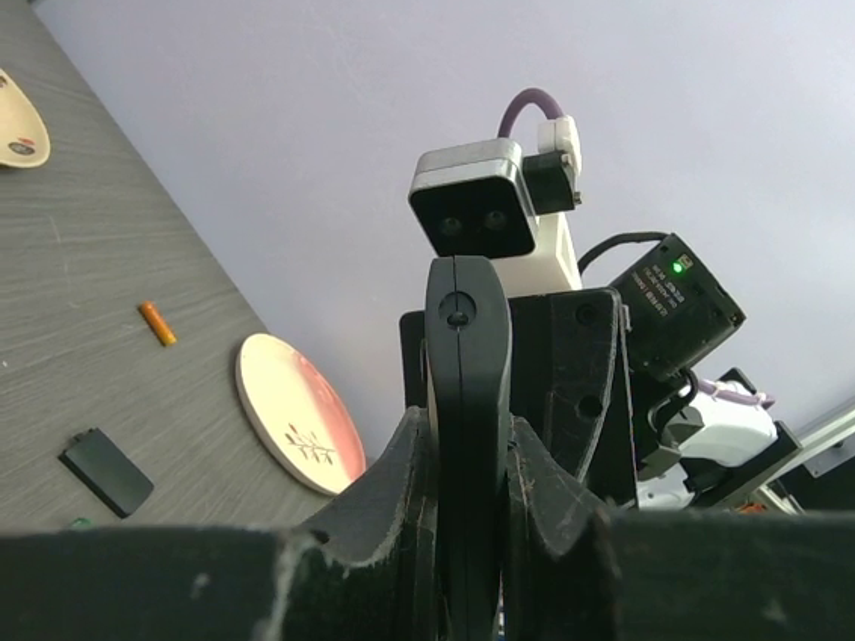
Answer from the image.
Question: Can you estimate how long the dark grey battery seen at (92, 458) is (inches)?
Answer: 2.3 in

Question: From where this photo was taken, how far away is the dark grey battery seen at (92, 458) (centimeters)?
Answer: 37.4 cm

